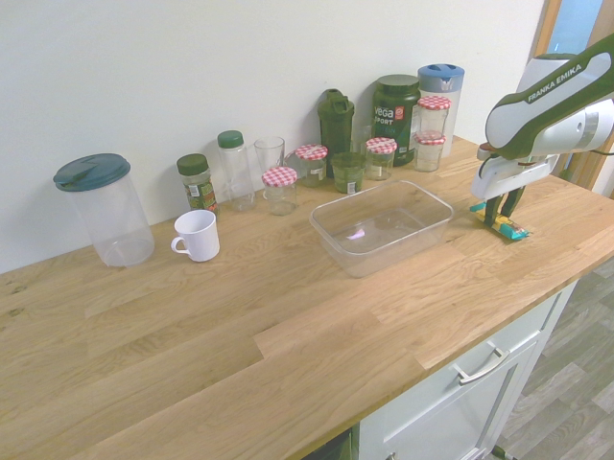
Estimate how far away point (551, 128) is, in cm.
54.5
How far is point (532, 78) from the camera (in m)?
0.618
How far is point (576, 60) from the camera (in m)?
0.452
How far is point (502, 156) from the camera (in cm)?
59.8
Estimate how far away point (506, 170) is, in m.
0.704
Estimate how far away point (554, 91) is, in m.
0.482
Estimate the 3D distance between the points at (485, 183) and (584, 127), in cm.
18.1
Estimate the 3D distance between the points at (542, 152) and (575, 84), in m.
0.138
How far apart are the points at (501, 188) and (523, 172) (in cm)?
5.4
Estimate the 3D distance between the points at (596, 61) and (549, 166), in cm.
37.6
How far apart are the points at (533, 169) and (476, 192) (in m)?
0.132
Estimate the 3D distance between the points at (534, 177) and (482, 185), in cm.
14.4
